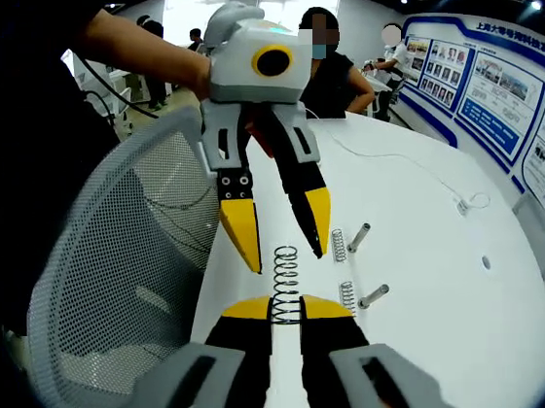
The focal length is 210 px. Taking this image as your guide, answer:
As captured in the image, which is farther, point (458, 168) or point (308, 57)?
point (458, 168)

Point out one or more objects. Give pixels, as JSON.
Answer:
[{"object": "mesh chair", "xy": [128, 251]}, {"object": "spring", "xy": [284, 287]}]

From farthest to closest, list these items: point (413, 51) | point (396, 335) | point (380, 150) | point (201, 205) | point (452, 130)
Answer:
point (413, 51) > point (452, 130) > point (380, 150) > point (201, 205) > point (396, 335)

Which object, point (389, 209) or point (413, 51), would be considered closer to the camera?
point (389, 209)

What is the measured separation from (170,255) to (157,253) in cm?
2.7

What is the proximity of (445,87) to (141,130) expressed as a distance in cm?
344.8

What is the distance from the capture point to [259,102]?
0.15 m

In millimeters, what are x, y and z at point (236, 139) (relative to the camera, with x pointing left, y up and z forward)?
(26, 47, 143)

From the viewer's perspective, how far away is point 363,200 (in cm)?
37.4

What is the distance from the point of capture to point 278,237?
301 millimetres

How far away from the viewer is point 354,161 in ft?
1.54

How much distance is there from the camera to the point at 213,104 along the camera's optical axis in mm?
141

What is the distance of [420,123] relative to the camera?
256.8 cm

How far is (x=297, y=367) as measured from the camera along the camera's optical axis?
0.17 metres

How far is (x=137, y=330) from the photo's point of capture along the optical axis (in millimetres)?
175

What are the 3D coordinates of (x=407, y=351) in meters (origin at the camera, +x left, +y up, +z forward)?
(-0.176, -0.202, 0.177)

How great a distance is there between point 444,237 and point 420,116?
11.237 ft

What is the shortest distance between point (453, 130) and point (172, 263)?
3159 mm
